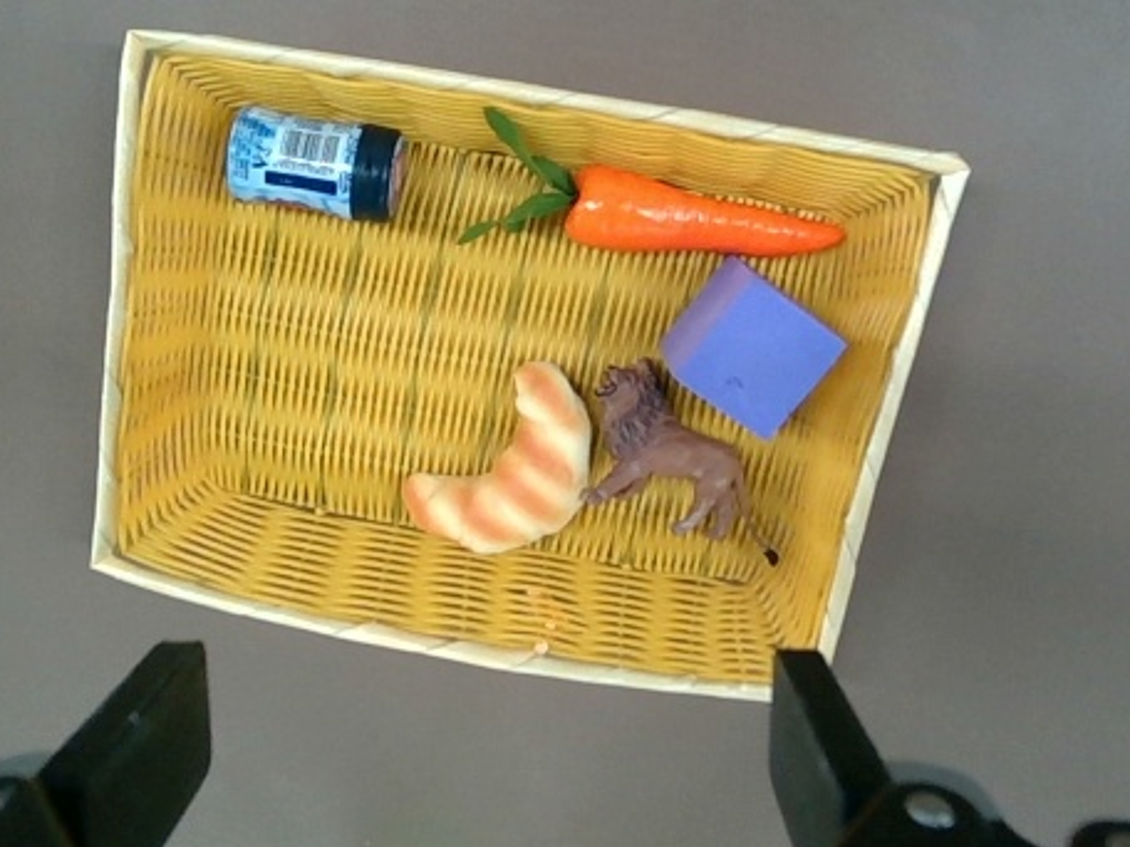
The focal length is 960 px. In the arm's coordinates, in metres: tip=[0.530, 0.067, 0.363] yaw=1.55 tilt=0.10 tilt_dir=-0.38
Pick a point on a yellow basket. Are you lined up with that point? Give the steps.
Yellow basket: at (261, 417)
Going straight down, the gripper lands at: (561, 289)
Offset right in the image ≈ -0.170 m
Offset up in the image ≈ -0.073 m
Image right, in the arm's axes = (cos(yaw), sin(yaw)) = (cos(1.55), sin(1.55)) = (0.021, 1.000)
Image up, in the arm's axes = (-sin(yaw), cos(yaw)) = (-1.000, 0.021)
Move = offset right * image right + offset up * image up = -0.170 * (0.021, 1.000) + (-0.073) * (-1.000, 0.021) = (0.069, -0.172) m
New position = tip + move = (0.530, 0.067) + (0.069, -0.172) = (0.599, -0.105) m
Distance to move = sqrt(0.069^2 + (-0.172)^2) = 0.185 m
Lined up (within 0.02 m)? 0.185 >= 0.02, so no
